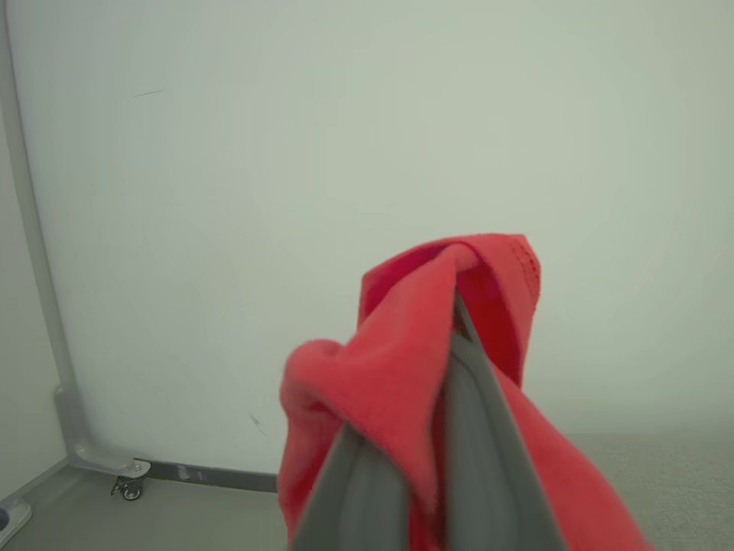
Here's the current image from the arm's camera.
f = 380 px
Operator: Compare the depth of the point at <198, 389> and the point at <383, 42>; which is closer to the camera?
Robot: The point at <383, 42>.
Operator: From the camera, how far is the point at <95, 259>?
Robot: 82.6 cm.
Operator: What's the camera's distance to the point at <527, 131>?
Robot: 55.1 cm.
